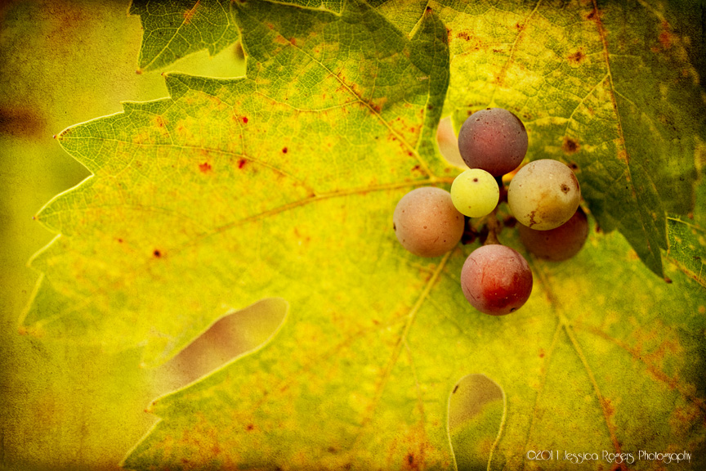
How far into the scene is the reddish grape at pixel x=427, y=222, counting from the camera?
0.099 metres

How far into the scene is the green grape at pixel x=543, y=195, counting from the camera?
0.092 metres

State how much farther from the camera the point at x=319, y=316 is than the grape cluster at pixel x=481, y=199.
0.026 metres

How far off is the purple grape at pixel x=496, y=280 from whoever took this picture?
0.096 metres

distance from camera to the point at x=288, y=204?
0.117 metres

